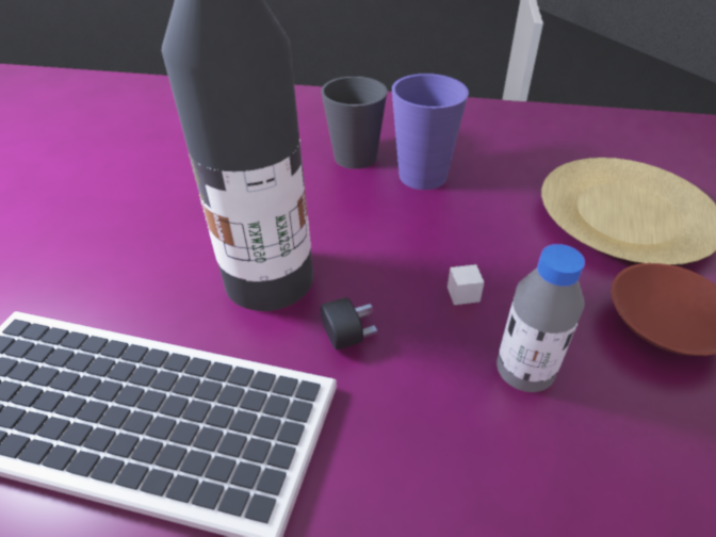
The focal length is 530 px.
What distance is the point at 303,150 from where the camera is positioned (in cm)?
72.0

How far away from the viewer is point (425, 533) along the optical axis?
36.0 cm

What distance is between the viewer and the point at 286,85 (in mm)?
386

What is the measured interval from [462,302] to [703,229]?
30.0 cm

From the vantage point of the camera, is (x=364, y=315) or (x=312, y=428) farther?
(x=364, y=315)

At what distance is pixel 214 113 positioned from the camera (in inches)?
14.68

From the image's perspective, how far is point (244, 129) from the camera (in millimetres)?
382

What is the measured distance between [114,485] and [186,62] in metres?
0.29

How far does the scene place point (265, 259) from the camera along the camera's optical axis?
467mm

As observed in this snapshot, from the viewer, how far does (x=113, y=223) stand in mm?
611

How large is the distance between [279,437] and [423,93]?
0.43 m

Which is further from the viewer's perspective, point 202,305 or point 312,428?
point 202,305

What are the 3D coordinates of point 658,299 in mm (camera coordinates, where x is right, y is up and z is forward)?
(296, -31, 506)

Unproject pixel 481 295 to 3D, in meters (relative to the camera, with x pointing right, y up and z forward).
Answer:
(0.119, -0.026, 0.508)

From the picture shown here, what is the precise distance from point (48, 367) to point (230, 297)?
0.513 feet

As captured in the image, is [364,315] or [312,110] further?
[312,110]

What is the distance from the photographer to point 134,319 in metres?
0.51

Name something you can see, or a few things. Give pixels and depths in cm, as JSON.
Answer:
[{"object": "cup", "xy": [355, 120], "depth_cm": 63.1}, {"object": "bowl", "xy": [677, 309], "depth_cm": 49.7}, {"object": "block", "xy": [465, 285], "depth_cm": 49.4}, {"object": "keyboard", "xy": [131, 424], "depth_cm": 40.8}]
